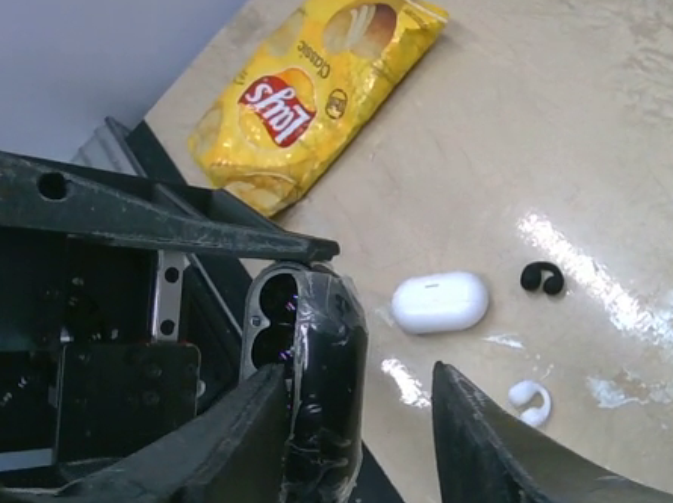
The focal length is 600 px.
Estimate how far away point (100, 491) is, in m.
0.07
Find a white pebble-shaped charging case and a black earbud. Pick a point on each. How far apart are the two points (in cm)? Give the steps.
White pebble-shaped charging case: at (436, 302), depth ~ 39.0 cm
Black earbud: at (530, 280), depth ~ 37.7 cm
Offset across the image ~ 6.0 cm
Depth offset = 39.0 - 37.7 = 1.3 cm
Distance = sqrt(offset across the image**2 + depth offset**2) = sqrt(6.0**2 + 1.3**2) = 6.1 cm
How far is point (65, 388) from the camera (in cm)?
19.1
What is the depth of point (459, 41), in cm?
47.9
